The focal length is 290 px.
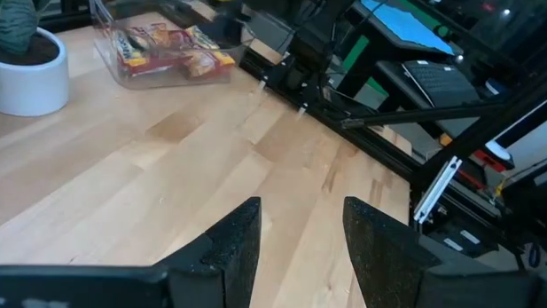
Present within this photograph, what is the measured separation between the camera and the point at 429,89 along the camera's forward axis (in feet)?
2.861

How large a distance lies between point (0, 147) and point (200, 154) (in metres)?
0.238

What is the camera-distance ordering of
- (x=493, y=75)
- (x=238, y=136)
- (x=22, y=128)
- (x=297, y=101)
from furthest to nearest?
(x=493, y=75) > (x=297, y=101) > (x=238, y=136) > (x=22, y=128)

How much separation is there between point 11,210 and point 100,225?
0.277ft

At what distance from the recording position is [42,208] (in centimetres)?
31.2

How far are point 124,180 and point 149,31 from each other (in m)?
0.307

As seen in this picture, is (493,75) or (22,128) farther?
(493,75)

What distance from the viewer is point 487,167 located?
2.807 metres

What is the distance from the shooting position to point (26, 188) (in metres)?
0.317

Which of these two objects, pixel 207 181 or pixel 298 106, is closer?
pixel 207 181

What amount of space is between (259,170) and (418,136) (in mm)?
590

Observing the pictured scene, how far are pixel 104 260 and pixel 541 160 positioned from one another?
359.1 cm

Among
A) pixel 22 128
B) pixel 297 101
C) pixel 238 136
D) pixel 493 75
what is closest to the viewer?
pixel 22 128

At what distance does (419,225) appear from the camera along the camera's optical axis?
57.3 cm

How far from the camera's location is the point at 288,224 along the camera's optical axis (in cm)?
44.0

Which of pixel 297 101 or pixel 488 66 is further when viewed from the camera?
pixel 488 66

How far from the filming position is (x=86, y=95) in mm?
436

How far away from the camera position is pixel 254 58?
27.63 inches

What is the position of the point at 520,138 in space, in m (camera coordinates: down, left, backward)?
(-0.145, -2.252, -2.578)

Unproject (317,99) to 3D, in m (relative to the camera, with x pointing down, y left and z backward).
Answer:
(-0.127, -0.104, -0.674)

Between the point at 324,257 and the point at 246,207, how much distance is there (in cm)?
36.9

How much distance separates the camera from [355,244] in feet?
0.301

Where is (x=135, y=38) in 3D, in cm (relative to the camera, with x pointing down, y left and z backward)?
(-18.2, 21.9, -45.4)
